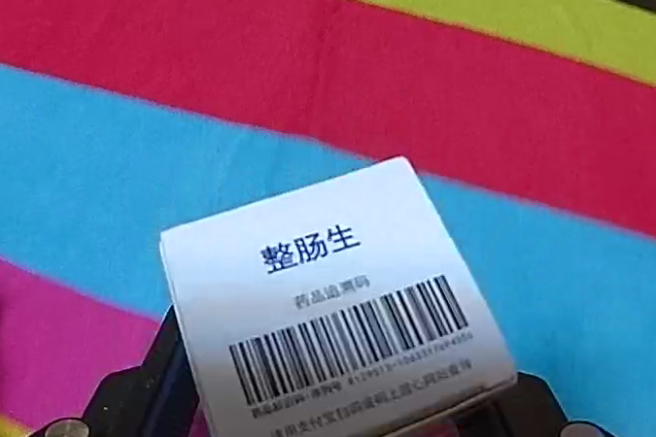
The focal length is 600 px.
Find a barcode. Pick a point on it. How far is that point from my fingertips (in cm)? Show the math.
Where the fingertips would meet: pixel (326, 325), depth ~ 12.9 cm
Barcode: pixel (331, 319), depth ~ 8.6 cm
Ahead = object depth - fingertip depth = 8.6 - 12.9 = -4.3 cm
Right of the fingertips ~ 0.0 cm
Down from the fingertips ~ -1.3 cm
Distance = sqrt(ahead**2 + right**2 + down**2) = sqrt((-4.3)**2 + 0.0**2 + (-1.3)**2) = 4.5 cm
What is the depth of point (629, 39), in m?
0.200
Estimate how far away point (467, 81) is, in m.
0.185
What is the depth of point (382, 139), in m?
0.171
